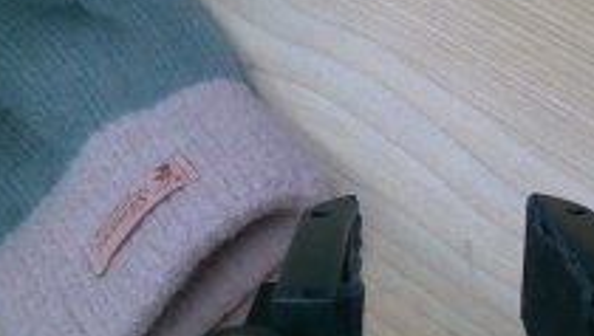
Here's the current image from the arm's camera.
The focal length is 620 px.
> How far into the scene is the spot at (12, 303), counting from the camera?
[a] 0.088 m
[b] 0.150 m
b
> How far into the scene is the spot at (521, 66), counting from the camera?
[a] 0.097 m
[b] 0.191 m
b
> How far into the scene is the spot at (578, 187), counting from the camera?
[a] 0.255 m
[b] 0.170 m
b
